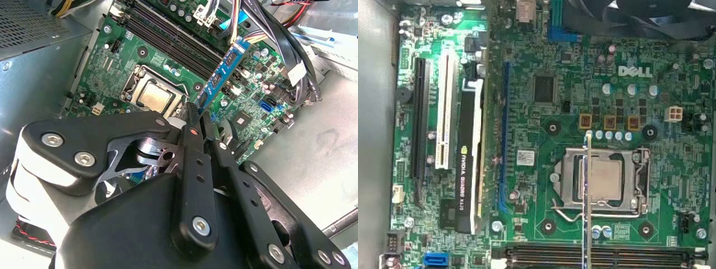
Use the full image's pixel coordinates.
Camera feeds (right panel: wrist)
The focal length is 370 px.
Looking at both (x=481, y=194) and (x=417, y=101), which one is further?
(x=417, y=101)

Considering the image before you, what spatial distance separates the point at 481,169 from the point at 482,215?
1.08 inches

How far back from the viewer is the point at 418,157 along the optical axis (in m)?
0.27

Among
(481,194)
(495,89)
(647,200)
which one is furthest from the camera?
(647,200)

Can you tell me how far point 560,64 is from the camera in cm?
28.3

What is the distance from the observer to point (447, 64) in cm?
27.0

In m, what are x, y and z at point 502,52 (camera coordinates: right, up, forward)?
(-0.023, 0.055, 0.252)

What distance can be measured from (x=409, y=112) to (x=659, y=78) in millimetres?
193

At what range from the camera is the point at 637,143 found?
0.904ft

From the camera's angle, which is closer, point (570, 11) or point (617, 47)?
point (570, 11)

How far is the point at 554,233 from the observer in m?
0.28

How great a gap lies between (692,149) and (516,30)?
164mm

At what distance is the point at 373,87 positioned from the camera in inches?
10.24

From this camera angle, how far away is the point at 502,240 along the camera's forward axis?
0.28 meters

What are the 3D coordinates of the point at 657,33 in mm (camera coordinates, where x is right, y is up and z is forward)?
(77, 64, 229)

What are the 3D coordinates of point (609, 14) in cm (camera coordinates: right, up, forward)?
(4.3, 7.1, 21.5)

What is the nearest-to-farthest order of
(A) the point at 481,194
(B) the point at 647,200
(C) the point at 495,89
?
(A) the point at 481,194 → (C) the point at 495,89 → (B) the point at 647,200

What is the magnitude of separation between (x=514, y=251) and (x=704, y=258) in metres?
0.14

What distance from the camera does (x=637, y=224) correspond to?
0.894ft

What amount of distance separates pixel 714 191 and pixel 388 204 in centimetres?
25.5

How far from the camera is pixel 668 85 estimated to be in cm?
27.8

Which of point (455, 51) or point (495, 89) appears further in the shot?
point (455, 51)

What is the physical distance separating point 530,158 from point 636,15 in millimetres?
130
